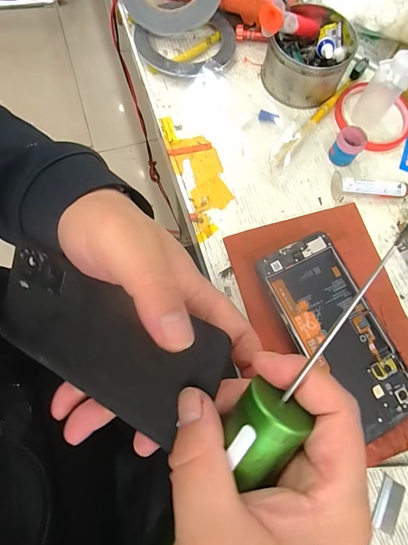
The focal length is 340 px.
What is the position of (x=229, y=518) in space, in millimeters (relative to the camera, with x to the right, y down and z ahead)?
(11, 96, 139)

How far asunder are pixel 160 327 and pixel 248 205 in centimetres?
22.8

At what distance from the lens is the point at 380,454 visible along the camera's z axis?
26.8 centimetres

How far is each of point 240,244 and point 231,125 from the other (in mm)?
139

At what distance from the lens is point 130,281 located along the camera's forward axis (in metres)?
0.158

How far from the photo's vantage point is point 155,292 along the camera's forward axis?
155 mm

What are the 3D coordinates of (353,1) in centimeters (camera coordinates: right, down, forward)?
(18.7, -33.6, 38.3)

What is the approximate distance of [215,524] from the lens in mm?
138

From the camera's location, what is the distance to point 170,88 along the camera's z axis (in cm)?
38.9

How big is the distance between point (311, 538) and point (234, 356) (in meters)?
0.092

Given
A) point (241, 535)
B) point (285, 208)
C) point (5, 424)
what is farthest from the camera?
point (285, 208)

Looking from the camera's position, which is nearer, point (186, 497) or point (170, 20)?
point (186, 497)

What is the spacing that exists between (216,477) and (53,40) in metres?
1.801

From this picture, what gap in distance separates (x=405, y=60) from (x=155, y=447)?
0.386 metres

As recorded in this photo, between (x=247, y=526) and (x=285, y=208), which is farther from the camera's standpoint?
(x=285, y=208)

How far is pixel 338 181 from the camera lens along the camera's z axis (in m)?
0.345

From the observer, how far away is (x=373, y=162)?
1.200 ft

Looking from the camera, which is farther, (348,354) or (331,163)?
(331,163)

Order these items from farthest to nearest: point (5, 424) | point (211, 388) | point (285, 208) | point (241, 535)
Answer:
point (285, 208)
point (5, 424)
point (211, 388)
point (241, 535)

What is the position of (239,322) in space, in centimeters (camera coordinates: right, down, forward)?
(2.2, 2.8, 20.1)

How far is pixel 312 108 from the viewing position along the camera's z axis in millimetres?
382

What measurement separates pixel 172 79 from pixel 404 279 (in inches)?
13.48

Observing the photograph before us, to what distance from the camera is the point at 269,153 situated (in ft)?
1.181
